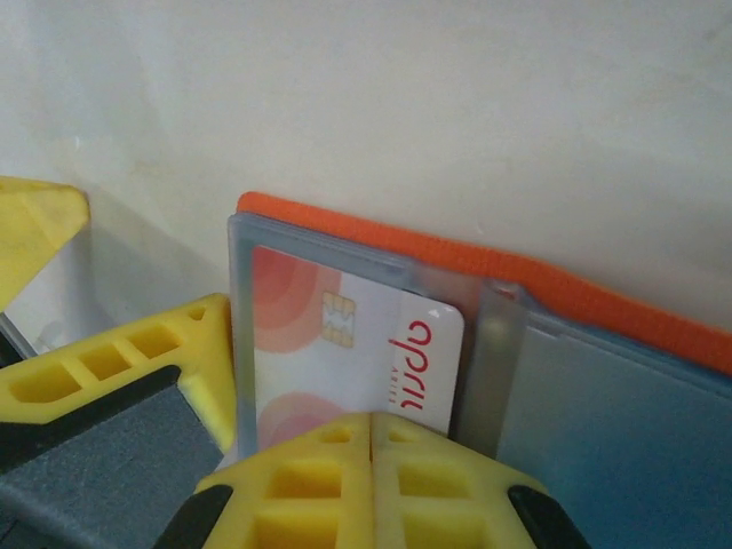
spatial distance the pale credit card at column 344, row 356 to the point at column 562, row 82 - 2.5 inches
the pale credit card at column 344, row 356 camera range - 3.7 inches
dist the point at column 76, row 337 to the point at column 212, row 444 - 6.6 inches
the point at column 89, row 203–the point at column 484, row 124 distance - 6.7 inches
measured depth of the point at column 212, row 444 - 4.4 inches
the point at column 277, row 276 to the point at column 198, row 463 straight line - 2.0 inches
